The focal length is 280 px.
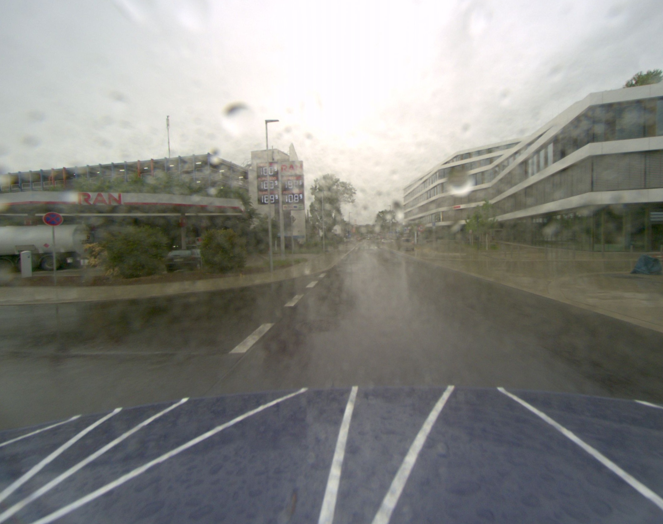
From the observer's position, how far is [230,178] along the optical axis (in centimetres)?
4758

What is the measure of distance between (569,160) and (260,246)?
3691 cm

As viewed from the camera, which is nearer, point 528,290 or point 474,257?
point 528,290

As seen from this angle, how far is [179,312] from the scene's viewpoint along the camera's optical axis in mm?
8096

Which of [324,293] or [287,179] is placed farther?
[287,179]

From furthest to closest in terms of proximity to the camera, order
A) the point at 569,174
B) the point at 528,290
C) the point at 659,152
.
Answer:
the point at 569,174 > the point at 659,152 > the point at 528,290

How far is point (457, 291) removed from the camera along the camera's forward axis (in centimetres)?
855

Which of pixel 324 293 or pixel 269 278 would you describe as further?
pixel 269 278

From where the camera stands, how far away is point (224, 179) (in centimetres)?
4610

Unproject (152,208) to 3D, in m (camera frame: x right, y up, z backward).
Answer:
(-14.18, 4.34, -23.91)

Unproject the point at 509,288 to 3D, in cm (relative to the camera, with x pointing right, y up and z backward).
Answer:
(558, -83, -843)

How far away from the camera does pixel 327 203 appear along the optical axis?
2361 inches

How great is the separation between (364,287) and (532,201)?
3978 centimetres

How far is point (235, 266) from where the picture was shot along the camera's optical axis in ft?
48.8

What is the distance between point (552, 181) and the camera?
30.5m

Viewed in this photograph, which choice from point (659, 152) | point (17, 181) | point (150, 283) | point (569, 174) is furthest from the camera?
point (17, 181)

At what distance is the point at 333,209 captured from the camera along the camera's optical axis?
60.4m

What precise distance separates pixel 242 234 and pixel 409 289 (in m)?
34.7

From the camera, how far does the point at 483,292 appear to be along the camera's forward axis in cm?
830

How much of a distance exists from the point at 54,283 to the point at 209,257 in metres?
7.53

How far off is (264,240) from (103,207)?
18.3 m

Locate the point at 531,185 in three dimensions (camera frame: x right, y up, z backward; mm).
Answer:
(28545, 10826, -37305)

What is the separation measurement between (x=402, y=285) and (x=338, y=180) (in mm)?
65127
